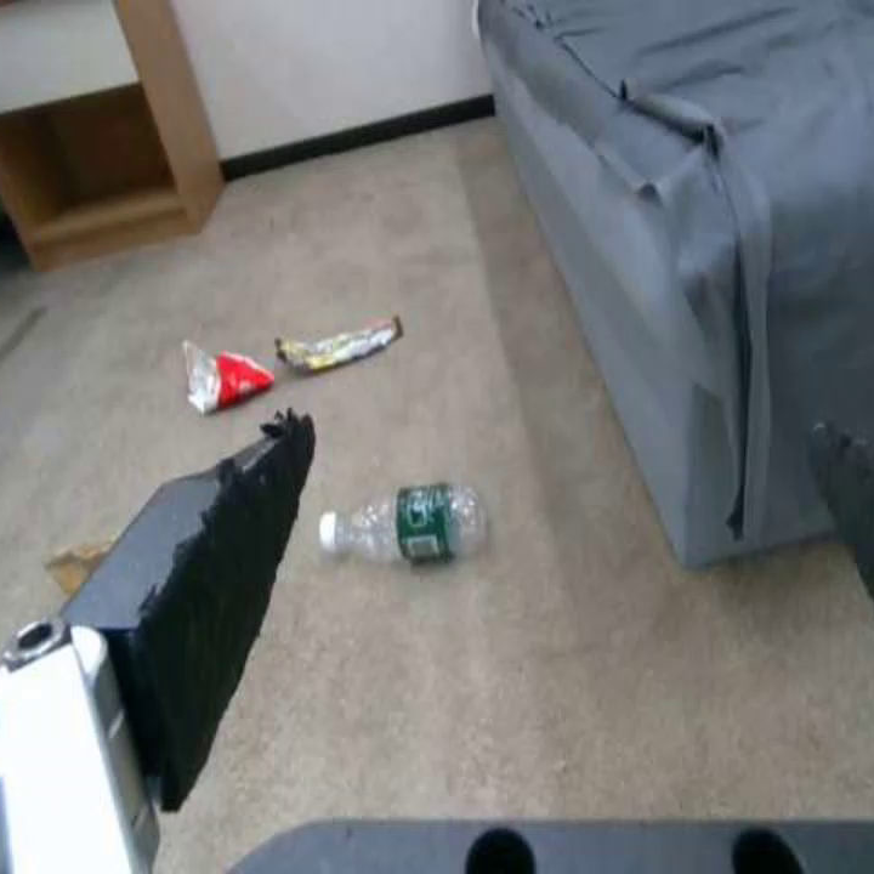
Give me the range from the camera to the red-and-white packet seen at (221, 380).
35.2 inches.
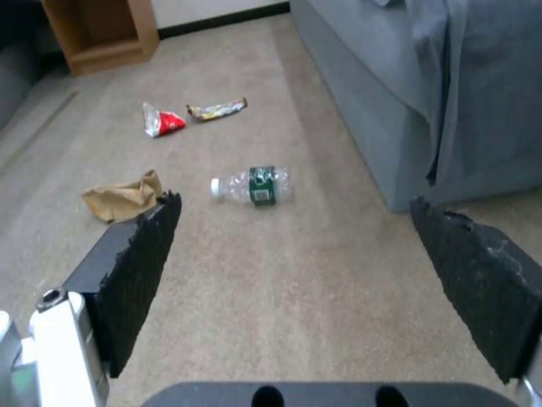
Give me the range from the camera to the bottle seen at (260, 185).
22.9 inches.
